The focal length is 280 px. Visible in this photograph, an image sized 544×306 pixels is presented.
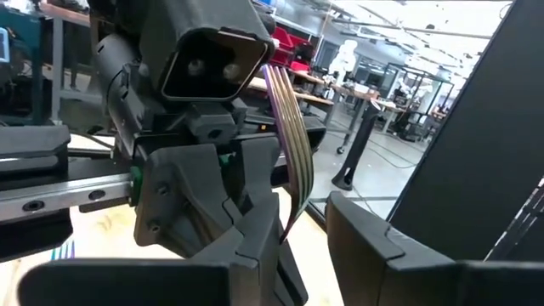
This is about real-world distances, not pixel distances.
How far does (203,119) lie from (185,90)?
1.7 centimetres

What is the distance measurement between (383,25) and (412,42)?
2.095 feet

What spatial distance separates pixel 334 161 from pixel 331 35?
2768 mm

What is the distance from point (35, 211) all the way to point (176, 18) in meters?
0.10

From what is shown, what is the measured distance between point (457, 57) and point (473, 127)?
4.81 meters

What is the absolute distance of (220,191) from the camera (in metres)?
0.13

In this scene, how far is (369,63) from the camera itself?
5.30 metres

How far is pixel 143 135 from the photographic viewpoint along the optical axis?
0.13 metres

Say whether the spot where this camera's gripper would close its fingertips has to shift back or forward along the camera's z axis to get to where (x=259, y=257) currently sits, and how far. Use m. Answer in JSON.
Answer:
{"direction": "back", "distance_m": 0.050}

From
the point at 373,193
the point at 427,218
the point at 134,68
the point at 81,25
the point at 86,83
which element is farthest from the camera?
the point at 373,193

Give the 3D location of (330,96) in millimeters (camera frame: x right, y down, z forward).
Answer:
(814, -845, 3986)

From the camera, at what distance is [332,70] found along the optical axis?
12.048 feet

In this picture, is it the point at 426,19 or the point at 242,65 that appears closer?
the point at 242,65

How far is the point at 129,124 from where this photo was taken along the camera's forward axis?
0.14 meters

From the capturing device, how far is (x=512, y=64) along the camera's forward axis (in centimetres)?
112.7

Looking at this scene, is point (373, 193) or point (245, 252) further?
point (373, 193)

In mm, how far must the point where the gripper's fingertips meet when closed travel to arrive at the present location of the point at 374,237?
43

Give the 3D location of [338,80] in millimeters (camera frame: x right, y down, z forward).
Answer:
(867, -999, 3686)

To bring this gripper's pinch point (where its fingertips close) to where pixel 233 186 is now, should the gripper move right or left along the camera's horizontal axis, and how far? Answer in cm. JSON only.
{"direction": "left", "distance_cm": 3.2}

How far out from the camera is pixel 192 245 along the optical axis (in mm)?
129

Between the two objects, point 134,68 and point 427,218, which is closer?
point 134,68

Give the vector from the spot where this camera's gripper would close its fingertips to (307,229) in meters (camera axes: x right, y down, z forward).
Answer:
(0.059, 0.137, 0.468)

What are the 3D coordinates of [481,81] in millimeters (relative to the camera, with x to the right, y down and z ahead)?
(937, -333, 1229)

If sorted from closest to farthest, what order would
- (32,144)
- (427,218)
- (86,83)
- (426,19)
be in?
1. (32,144)
2. (427,218)
3. (86,83)
4. (426,19)

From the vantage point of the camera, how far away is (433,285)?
0.04 metres

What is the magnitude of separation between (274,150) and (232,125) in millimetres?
33

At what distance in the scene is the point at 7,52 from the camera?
1889 millimetres
